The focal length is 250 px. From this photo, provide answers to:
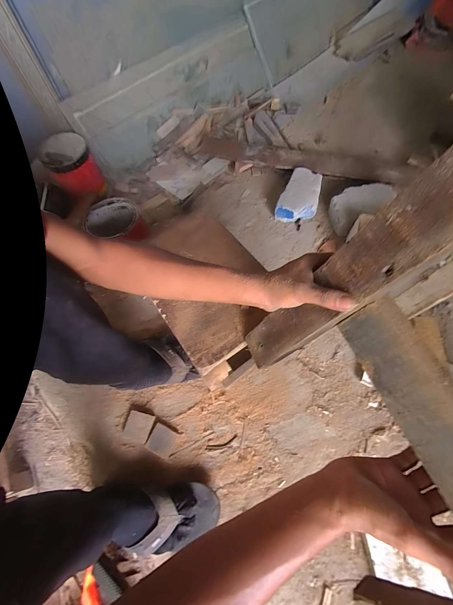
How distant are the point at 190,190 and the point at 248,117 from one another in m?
0.47

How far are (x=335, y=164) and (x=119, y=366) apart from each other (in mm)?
975

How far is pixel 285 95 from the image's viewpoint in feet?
4.00

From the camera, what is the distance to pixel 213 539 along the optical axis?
26.9cm

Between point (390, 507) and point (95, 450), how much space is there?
591mm

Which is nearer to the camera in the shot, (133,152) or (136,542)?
(136,542)

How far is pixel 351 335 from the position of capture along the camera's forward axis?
303mm

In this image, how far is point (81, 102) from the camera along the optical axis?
2.709 feet

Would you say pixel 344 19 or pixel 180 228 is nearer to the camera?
pixel 180 228

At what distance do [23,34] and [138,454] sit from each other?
3.793 feet

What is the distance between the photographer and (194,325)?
469mm

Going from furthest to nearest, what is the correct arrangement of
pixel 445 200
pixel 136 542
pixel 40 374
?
pixel 40 374
pixel 136 542
pixel 445 200

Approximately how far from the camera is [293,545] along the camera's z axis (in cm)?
24.4

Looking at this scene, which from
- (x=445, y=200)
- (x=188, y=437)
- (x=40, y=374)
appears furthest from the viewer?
(x=40, y=374)

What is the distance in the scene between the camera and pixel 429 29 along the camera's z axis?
4.343ft

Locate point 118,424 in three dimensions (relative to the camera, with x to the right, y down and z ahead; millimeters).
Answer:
(-254, 286, 596)

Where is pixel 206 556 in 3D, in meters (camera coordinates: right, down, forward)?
(-0.020, 0.257, 0.257)

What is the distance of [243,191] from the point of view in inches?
36.07

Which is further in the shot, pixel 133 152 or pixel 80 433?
pixel 133 152

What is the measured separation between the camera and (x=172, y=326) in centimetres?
47.2

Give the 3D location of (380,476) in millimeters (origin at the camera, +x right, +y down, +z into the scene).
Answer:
(177, 199, 290)

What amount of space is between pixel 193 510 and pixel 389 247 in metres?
0.57

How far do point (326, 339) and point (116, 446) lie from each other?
0.57 meters
